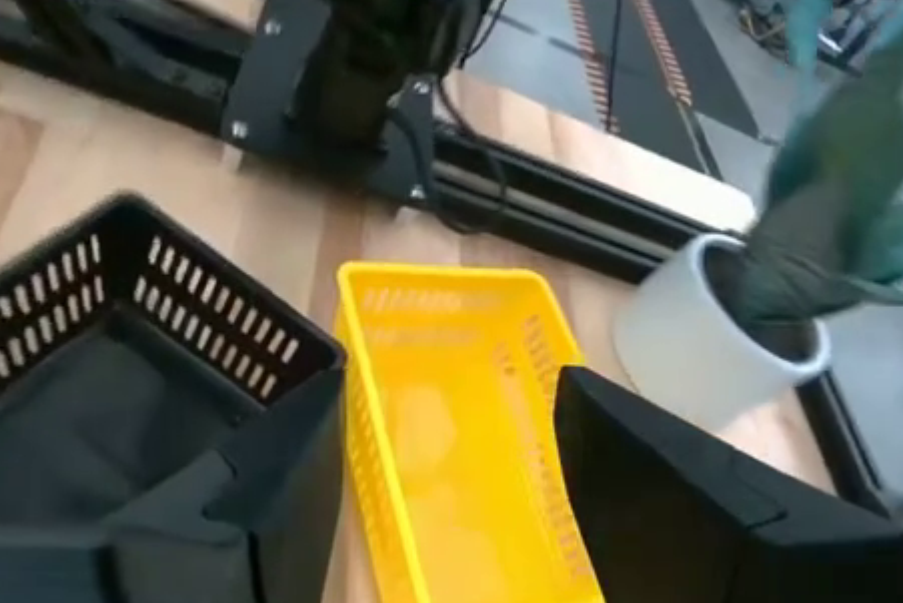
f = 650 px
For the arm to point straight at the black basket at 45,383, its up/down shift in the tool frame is 68 mm down.
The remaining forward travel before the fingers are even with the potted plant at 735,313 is 253 mm.
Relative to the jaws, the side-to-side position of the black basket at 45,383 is 145 mm left.
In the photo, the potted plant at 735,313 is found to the right of the gripper.
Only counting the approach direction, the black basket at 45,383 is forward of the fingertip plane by 125 mm.
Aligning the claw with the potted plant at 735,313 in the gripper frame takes 192 mm right and 93 mm down.
